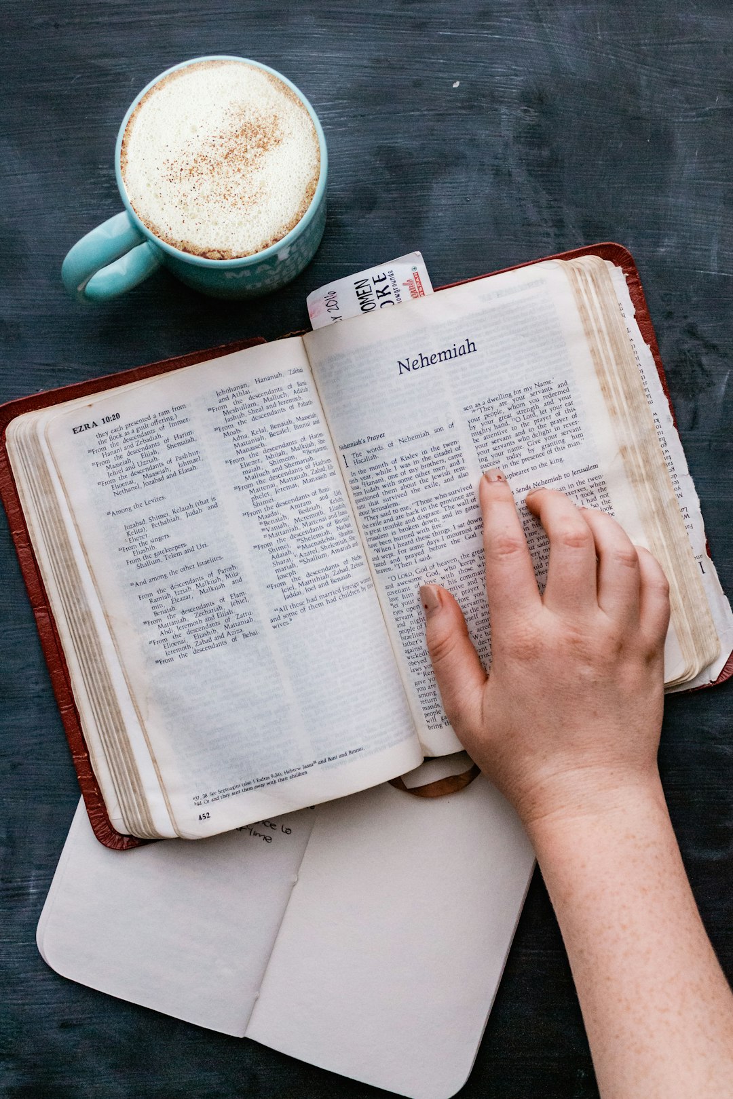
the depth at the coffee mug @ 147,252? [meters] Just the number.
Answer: 0.418
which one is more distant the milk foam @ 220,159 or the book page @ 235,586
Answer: book page
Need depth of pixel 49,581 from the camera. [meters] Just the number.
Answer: 0.477
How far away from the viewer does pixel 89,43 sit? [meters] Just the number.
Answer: 0.482
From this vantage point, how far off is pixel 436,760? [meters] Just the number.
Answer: 0.482
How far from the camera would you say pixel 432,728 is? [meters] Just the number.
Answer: 0.474
